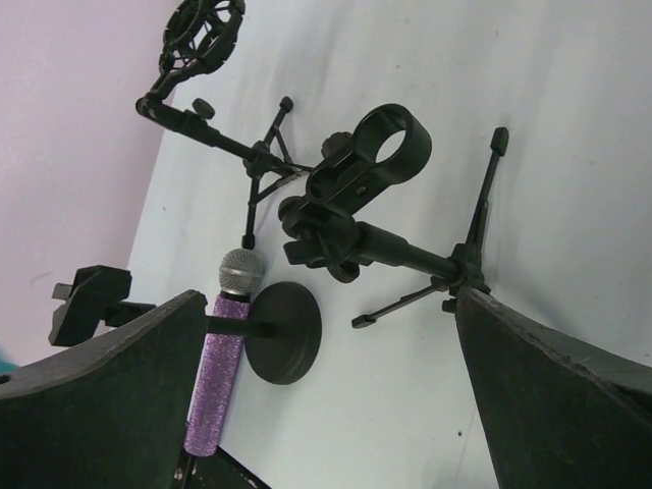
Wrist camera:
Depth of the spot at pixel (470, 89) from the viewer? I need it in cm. 38.9 cm
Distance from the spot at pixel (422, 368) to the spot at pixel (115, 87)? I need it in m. 0.754 m
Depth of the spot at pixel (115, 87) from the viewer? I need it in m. 0.807 m
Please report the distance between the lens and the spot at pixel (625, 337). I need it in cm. 27.2 cm
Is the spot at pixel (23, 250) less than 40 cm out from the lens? nope
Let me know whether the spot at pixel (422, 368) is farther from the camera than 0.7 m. nope
